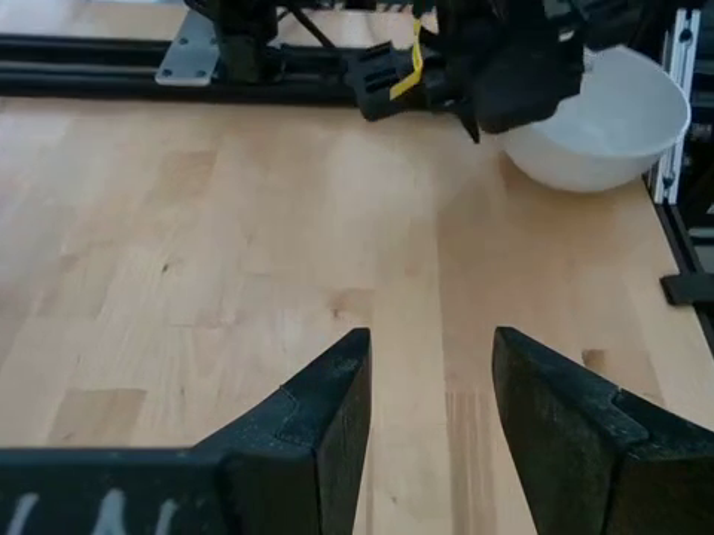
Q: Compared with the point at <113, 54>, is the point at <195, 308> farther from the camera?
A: no
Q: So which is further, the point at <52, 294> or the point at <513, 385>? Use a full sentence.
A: Between the point at <52, 294> and the point at <513, 385>, the one lying at greater depth is the point at <52, 294>.
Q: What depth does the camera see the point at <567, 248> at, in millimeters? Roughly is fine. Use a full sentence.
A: From the lens, the point at <567, 248> is about 365 mm away.
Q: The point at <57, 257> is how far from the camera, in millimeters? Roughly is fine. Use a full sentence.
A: In camera coordinates, the point at <57, 257> has a depth of 370 mm.
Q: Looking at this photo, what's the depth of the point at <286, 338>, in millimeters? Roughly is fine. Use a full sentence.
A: From where the picture was taken, the point at <286, 338> is about 326 mm away.
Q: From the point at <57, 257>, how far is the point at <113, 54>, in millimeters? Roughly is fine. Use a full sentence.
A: The point at <113, 54> lies at a distance from the point at <57, 257> of about 248 mm.
